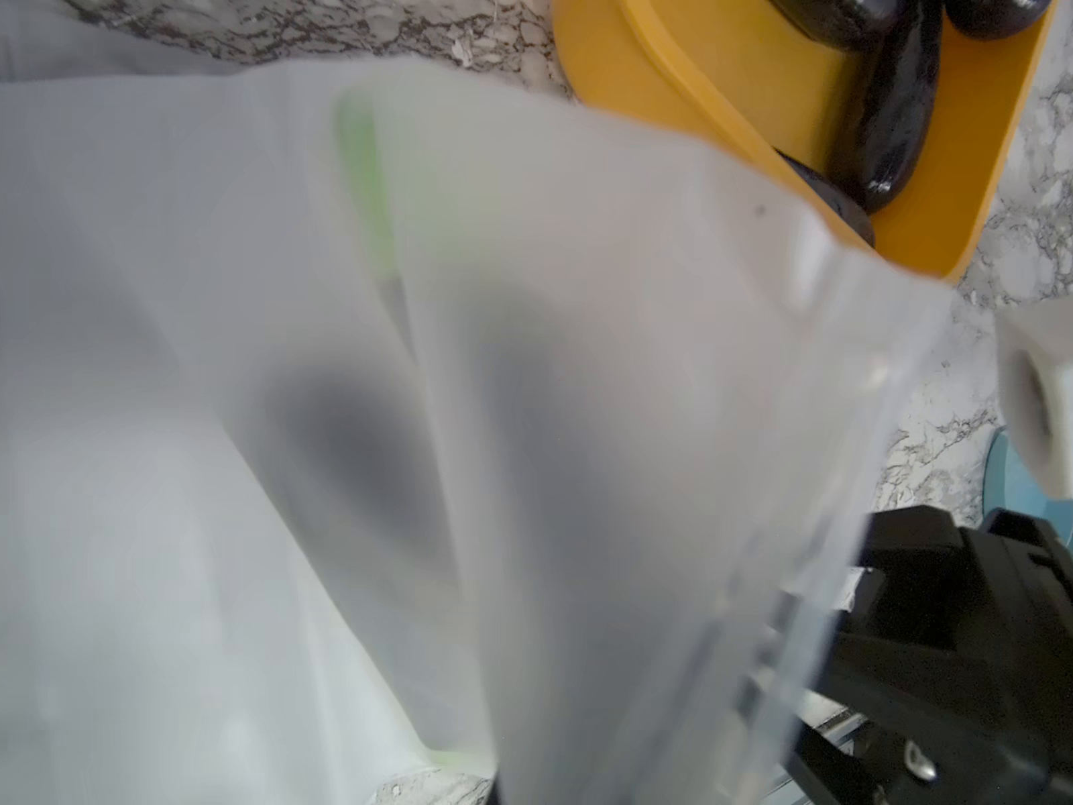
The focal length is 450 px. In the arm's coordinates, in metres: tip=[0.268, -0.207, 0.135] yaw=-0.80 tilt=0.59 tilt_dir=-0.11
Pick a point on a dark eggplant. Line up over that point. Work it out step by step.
Dark eggplant: at (890, 107)
Spot straight below the gripper: (427, 505)
Gap right in the picture ≈ 0.248 m
Gap up in the picture ≈ 0.188 m
Picture right, in the arm's axes = (cos(yaw), sin(yaw)) = (cos(-0.80), sin(-0.80)) = (0.697, -0.717)
Picture up, in the arm's axes = (-sin(yaw), cos(yaw)) = (0.717, 0.697)
Move = gap right × picture right + gap up × picture up = 0.248 × (0.697, -0.717) + 0.188 × (0.717, 0.697) = (0.308, -0.047) m
Target = tip + move = (0.268, -0.207) + (0.308, -0.047) = (0.576, -0.254) m
Distance to move = √(0.308² + (-0.047)²) = 0.312 m
Lined up before moving (within 0.02 m)? 0.312 ≥ 0.02, so no
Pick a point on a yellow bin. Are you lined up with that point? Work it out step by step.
Yellow bin: at (778, 79)
Spot straight below the gripper: (427, 505)
Gap right in the picture ≈ 0.203 m
Gap up in the picture ≈ 0.209 m
Picture right, in the arm's axes = (cos(yaw), sin(yaw)) = (cos(-0.80), sin(-0.80)) = (0.697, -0.717)
Picture up, in the arm's axes = (-sin(yaw), cos(yaw)) = (0.717, 0.697)
Move = gap right × picture right + gap up × picture up = 0.203 × (0.697, -0.717) + 0.209 × (0.717, 0.697) = (0.291, 0.000) m
Target = tip + move = (0.268, -0.207) + (0.291, 0.000) = (0.559, -0.207) m
Distance to move = √(0.291² + 0.000²) = 0.291 m
Lined up (within 0.02 m)? 0.291 ≥ 0.02, so no
